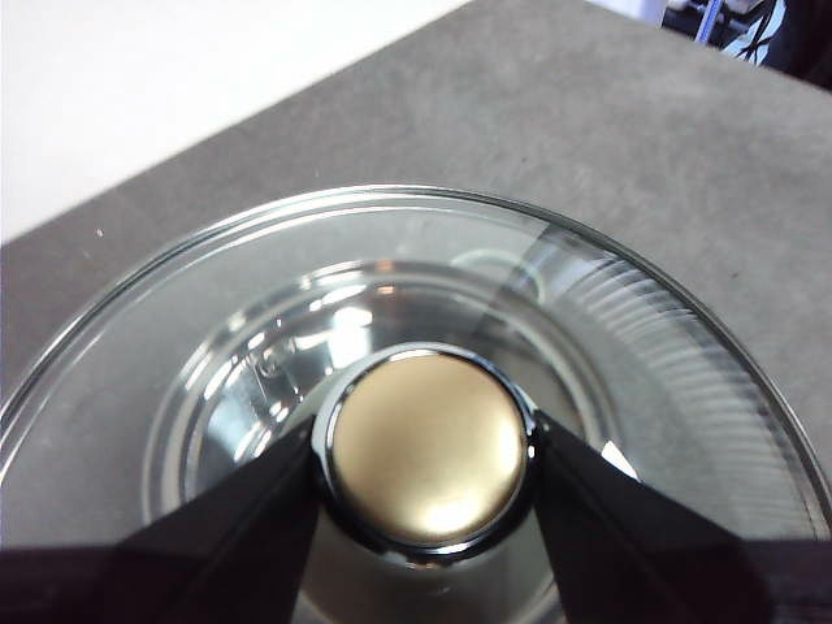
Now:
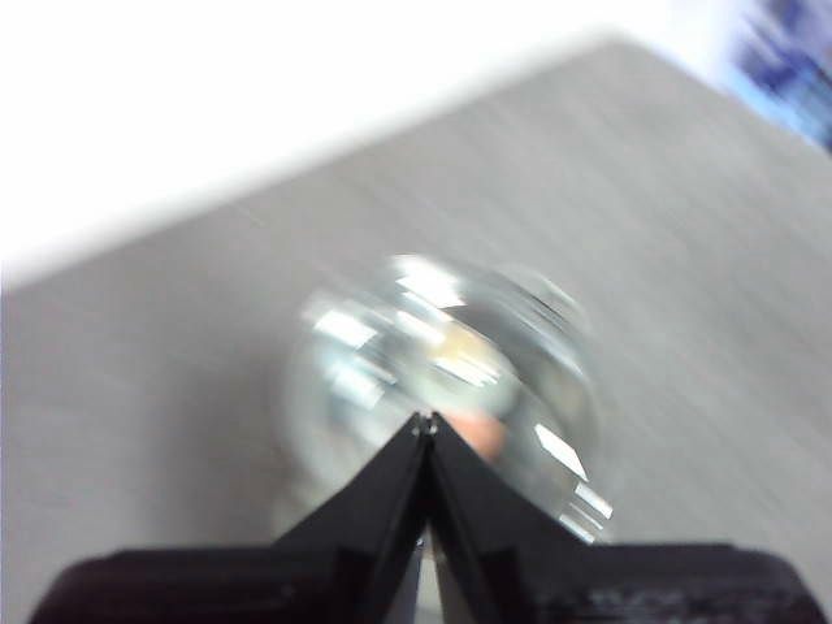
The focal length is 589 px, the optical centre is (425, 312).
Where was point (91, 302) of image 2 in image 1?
out of view
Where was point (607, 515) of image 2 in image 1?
hidden
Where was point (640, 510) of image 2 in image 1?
hidden
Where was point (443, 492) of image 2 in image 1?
on the gripper
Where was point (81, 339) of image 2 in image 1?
out of view
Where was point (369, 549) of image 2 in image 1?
on the gripper
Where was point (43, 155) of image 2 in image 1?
out of view
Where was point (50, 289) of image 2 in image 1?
out of view
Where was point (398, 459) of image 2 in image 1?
on the gripper
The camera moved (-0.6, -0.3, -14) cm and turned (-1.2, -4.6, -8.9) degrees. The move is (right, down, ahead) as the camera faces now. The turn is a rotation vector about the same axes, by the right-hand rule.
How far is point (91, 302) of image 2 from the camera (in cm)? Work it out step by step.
In image 1: out of view, so can't triangulate
Estimated depth ~ 64.9 cm
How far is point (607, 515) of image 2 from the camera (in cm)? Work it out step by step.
In image 1: hidden, so can't triangulate
Estimated depth ~ 53.3 cm
